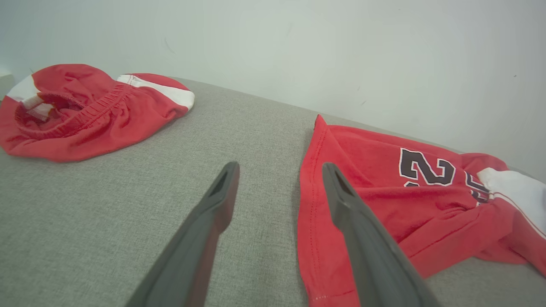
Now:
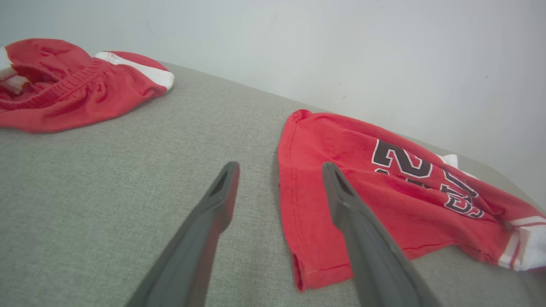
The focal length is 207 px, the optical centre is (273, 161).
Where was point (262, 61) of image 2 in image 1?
[278, 71]
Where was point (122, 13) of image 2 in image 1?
[140, 31]
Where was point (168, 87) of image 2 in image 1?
[189, 106]
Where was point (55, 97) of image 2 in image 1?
[80, 125]
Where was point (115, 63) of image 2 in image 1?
[137, 85]
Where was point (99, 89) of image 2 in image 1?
[122, 114]
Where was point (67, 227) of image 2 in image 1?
[96, 264]
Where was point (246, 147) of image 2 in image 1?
[271, 168]
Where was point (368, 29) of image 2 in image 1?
[387, 33]
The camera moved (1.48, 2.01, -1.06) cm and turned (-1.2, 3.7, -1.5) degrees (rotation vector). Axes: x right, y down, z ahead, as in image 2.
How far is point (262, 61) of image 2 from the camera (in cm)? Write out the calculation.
Same point in image 1: (278, 71)
Lens distortion: small
With the camera's turn undone = (278, 71) rotated by (1.2, -3.7, 1.5) degrees = (267, 66)
Shift in x = 267 - 262 = 5 px, too small to triangulate
Depth by eye ≈ 59.0 cm
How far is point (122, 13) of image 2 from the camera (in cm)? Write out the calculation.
Same point in image 1: (140, 31)
Lens distortion: too large to triangulate
Depth by eye ≈ 52.7 cm
